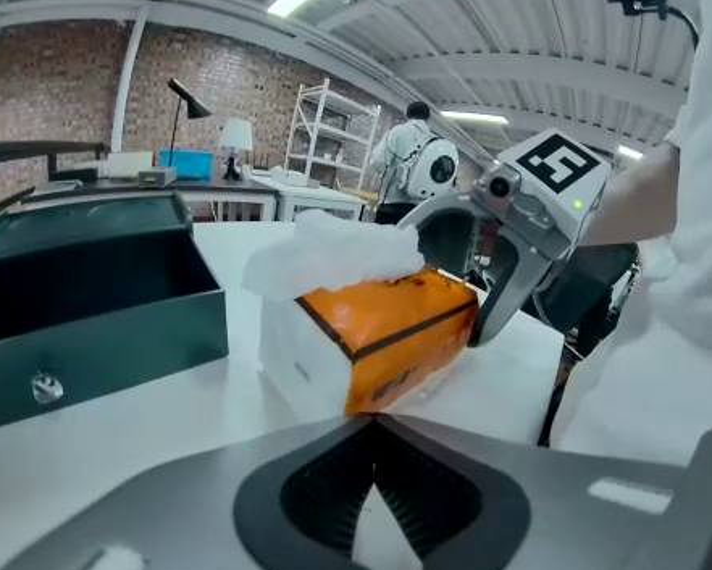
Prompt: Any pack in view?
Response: Yes.

